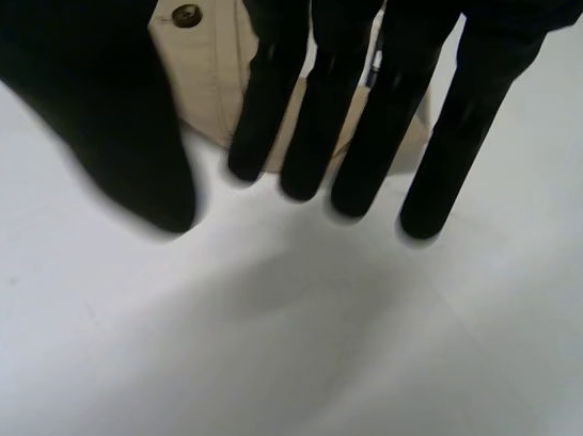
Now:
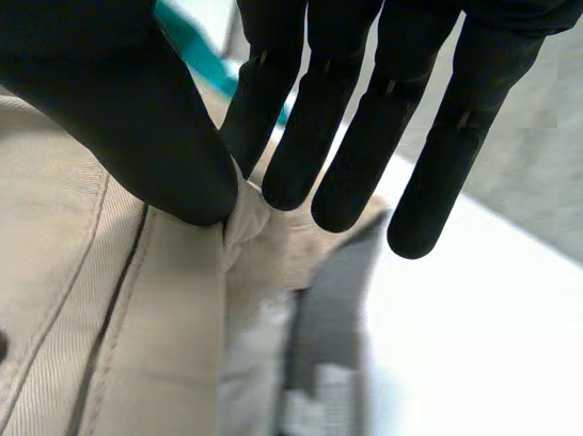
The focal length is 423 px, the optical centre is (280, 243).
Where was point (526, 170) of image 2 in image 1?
out of view
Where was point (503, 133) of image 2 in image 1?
out of view
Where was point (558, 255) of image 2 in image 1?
out of view
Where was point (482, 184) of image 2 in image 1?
out of view
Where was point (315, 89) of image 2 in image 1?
moved
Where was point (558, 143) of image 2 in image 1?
out of view
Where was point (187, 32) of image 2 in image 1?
out of view
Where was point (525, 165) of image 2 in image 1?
out of view
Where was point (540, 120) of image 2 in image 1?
out of view
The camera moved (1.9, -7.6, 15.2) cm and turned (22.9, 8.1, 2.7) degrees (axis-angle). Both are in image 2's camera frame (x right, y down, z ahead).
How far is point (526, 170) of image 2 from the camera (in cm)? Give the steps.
In image 1: out of view, so can't triangulate
Depth by eye ≈ 51.0 cm
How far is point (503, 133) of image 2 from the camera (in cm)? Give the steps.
In image 1: out of view, so can't triangulate
Depth by eye ≈ 52.2 cm
